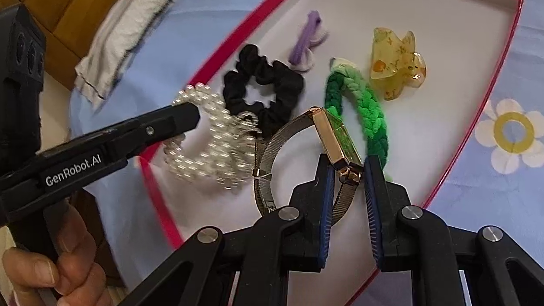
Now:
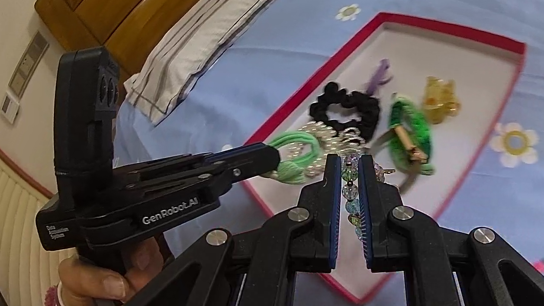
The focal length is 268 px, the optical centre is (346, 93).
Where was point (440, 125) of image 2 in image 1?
[397, 102]
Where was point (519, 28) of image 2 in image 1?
out of view
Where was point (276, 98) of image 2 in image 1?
[197, 70]
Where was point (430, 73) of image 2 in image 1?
[380, 24]
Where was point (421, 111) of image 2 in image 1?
[368, 82]
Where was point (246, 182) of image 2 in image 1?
[156, 185]
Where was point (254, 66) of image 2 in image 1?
[183, 33]
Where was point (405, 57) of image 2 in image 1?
[351, 5]
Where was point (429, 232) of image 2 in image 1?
on the gripper
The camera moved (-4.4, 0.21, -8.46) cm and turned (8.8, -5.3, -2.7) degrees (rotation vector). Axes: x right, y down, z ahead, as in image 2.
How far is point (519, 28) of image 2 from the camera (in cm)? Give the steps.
Same point in image 1: out of view, so can't triangulate
Depth by eye ≈ 27.5 cm
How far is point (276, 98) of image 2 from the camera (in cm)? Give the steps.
Same point in image 1: (197, 70)
Lens distortion: too large to triangulate
Depth by eye ≈ 36.8 cm
